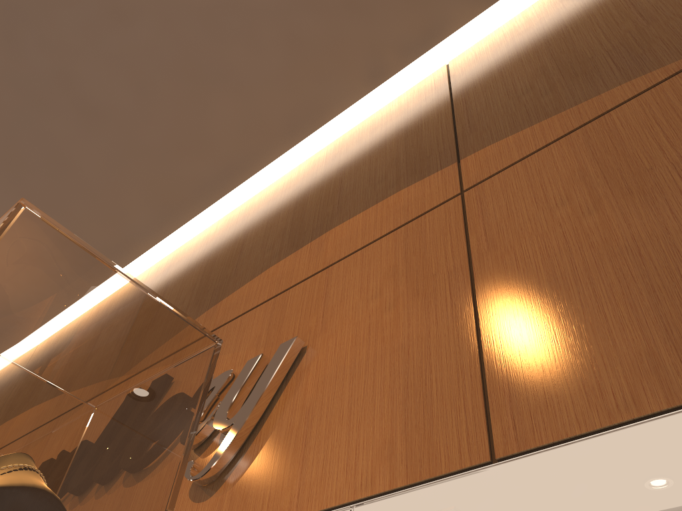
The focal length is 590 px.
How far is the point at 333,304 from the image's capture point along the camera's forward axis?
1603 mm

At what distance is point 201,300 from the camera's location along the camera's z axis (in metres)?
2.23

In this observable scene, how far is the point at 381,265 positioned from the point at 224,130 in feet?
3.45

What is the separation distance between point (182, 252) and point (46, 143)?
0.72 metres

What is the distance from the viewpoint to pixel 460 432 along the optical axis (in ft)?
3.49

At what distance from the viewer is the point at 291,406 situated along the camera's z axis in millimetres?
1446

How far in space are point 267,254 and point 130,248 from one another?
993 mm

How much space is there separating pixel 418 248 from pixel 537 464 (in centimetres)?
68

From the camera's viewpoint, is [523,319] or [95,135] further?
[95,135]

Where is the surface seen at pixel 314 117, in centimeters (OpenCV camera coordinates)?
(-10, -52, 222)

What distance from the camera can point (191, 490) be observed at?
4.94ft

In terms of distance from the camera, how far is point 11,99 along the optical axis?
2.27m

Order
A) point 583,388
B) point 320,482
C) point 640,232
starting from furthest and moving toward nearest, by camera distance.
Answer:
point 320,482 → point 640,232 → point 583,388

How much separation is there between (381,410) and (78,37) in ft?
5.61

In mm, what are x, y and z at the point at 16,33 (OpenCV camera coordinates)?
(-1147, -785, 2087)

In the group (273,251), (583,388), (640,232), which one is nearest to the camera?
(583,388)

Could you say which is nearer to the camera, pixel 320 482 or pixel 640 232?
pixel 640 232

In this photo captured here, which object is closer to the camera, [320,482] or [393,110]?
[320,482]

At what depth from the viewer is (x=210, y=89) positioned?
2.17m

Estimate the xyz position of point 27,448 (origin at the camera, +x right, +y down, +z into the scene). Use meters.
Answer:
(-0.38, 0.23, 0.72)

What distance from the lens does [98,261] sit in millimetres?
921

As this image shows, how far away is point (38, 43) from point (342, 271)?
1.41 m

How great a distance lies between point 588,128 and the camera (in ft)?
4.43
